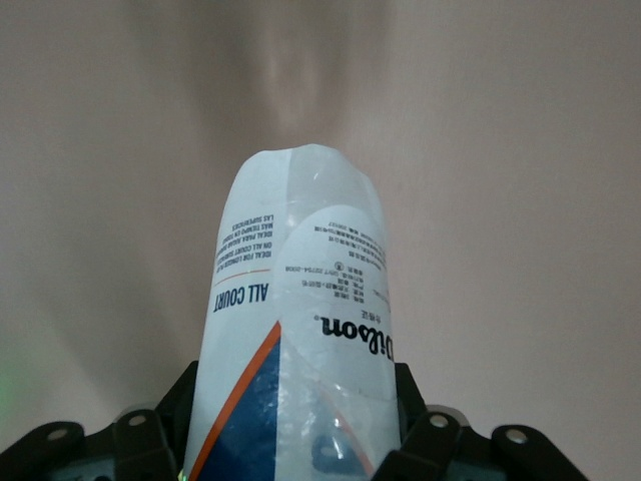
(1) How far is point (539, 271) from me, looking through this camera? Answer in a sentence.
Solution: Point (539, 271) sits about 32.0 centimeters away.
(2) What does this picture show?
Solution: A black gripper is holding an upside-down, Wilson-branded plastic container with white, blue and orange on it, against a plain pale background.
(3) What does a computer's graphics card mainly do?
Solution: It renders images for display.
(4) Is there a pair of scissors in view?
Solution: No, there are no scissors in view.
(5) Distance of the can @ (295, 321) from the lens? Tell me briefly.
Solution: Estimated at 11.5 centimeters.
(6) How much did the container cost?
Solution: The photo can't tell me that.
